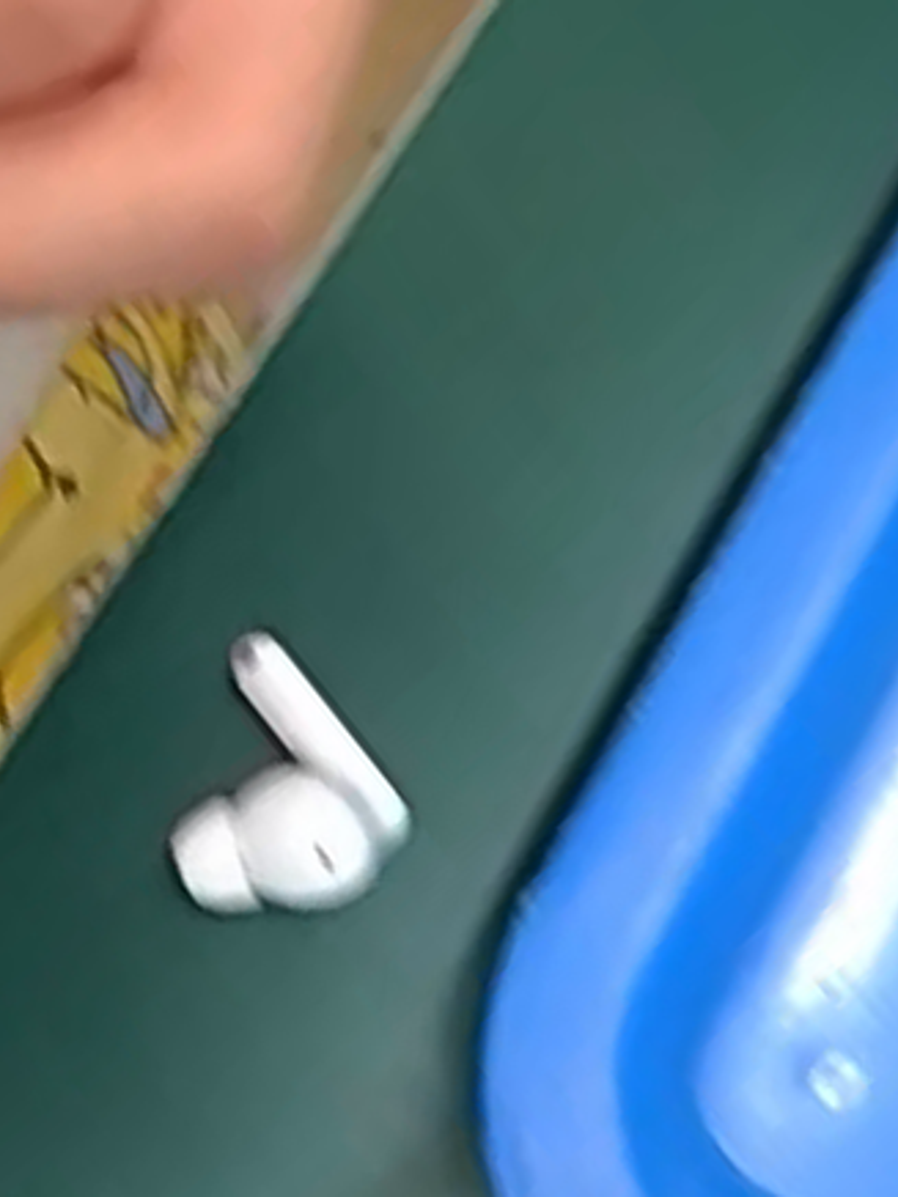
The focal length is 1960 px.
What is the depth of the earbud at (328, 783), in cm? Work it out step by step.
Edge pixels: (257, 630), (257, 912)
Real size ≈ 3.2 cm
Size in pixels = 912 - 630 = 282 px
Distance = focal length * real size / size in pixels = 1960 * 3.2 / 282 = 22.2 cm
